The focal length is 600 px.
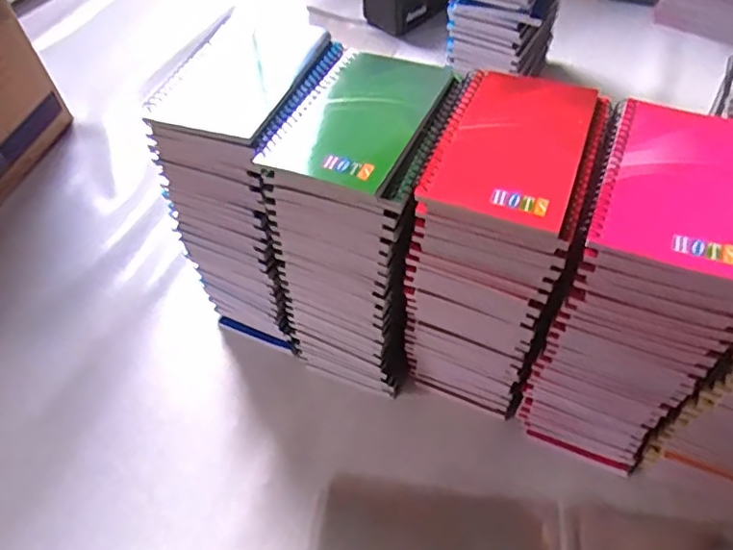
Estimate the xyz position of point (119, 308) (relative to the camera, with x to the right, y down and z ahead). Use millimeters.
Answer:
(-239, 32, 583)

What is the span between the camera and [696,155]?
348 millimetres

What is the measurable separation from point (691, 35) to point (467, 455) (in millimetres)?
658

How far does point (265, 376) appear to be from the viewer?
52.7cm

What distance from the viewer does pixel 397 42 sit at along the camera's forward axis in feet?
2.792

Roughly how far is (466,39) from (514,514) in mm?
504

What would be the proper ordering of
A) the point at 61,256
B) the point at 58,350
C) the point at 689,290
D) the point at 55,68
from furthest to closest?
the point at 55,68 > the point at 61,256 > the point at 58,350 > the point at 689,290

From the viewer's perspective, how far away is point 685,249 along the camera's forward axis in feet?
1.014

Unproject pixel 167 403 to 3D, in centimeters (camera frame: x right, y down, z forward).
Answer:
(-17.2, 11.1, 52.2)

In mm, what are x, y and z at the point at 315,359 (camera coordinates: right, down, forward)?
(-45, 73, 521)

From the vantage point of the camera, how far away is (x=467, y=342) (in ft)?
1.437

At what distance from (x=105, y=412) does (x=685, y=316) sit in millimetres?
450

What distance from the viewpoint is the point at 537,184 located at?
1.106 ft

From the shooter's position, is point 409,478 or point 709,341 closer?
point 709,341

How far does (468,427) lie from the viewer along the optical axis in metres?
0.500

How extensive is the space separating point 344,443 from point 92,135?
481 mm

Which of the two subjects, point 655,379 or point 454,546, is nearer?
point 655,379

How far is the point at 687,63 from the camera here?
75.5cm

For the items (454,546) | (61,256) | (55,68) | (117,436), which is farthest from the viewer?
(55,68)

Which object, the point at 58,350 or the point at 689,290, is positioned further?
the point at 58,350

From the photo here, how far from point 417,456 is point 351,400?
0.071 metres

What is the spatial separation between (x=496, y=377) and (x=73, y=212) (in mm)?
499

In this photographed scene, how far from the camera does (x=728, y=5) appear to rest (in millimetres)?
762
